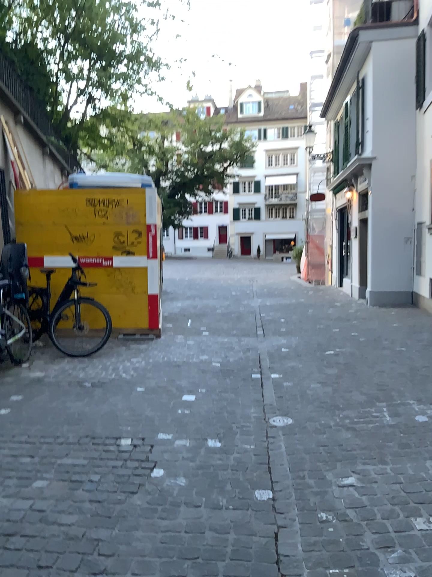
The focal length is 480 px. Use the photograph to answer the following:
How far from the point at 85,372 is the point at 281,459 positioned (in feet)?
8.10

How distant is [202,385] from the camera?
4.28 m

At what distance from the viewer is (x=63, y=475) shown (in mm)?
2635

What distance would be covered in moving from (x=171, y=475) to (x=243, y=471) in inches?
16.0

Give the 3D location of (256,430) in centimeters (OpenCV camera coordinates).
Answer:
(28, 102, 328)

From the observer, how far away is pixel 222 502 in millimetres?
2387

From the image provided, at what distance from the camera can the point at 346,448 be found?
2.93m

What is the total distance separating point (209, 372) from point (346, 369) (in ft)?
4.34

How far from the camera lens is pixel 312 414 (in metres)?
3.53

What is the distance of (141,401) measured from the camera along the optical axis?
385 centimetres

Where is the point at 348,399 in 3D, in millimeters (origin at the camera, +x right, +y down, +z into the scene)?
(1065, 928, 3807)

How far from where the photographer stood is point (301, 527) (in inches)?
86.1

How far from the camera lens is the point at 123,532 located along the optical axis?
2146 millimetres

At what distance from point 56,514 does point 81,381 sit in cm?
215

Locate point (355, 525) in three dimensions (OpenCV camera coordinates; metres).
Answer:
(0.64, 1.10, 2.16)

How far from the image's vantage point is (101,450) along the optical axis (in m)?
2.95
